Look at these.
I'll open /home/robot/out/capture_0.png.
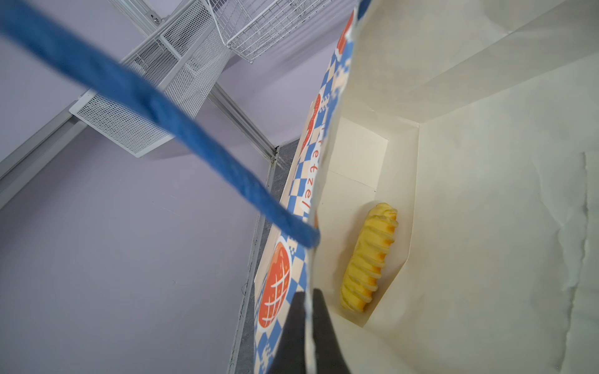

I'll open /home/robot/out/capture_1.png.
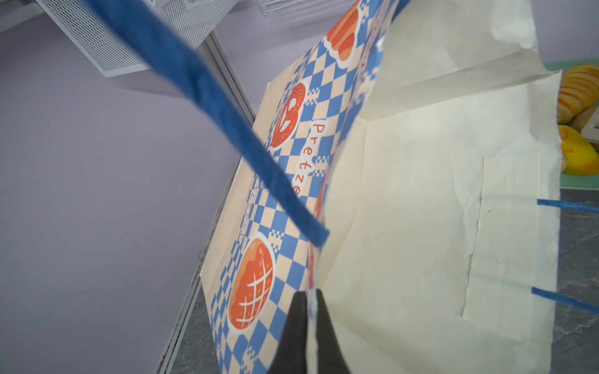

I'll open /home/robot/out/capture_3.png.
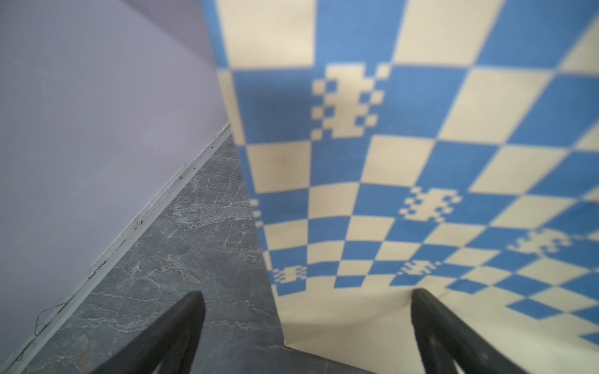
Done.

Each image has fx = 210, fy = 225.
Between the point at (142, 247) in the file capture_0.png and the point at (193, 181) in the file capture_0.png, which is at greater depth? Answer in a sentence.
Looking at the point at (142, 247) in the file capture_0.png and the point at (193, 181) in the file capture_0.png, the one further back is the point at (193, 181) in the file capture_0.png.
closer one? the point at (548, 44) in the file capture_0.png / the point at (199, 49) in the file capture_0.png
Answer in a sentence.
Checking the point at (548, 44) in the file capture_0.png against the point at (199, 49) in the file capture_0.png, the one with less depth is the point at (548, 44) in the file capture_0.png.
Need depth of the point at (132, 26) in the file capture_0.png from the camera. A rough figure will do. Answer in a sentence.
From the lens, the point at (132, 26) in the file capture_0.png is about 17 inches away.
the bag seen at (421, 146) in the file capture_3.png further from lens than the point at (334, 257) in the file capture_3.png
Nope.
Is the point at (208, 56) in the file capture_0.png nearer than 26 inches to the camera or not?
Yep.
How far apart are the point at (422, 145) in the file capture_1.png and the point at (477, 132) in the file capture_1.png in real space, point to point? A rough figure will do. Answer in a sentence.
distance from the point at (422, 145) in the file capture_1.png to the point at (477, 132) in the file capture_1.png is roughly 2 inches
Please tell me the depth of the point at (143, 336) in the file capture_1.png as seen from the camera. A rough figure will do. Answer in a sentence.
Seen from the camera, the point at (143, 336) in the file capture_1.png lies at a depth of 15 inches.
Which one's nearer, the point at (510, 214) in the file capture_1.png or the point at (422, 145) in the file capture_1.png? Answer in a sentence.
Of the point at (510, 214) in the file capture_1.png and the point at (422, 145) in the file capture_1.png, nearest the camera position is the point at (510, 214) in the file capture_1.png.
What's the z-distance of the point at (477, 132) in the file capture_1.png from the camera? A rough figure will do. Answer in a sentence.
The point at (477, 132) in the file capture_1.png lies at roughly 8 inches from the camera.
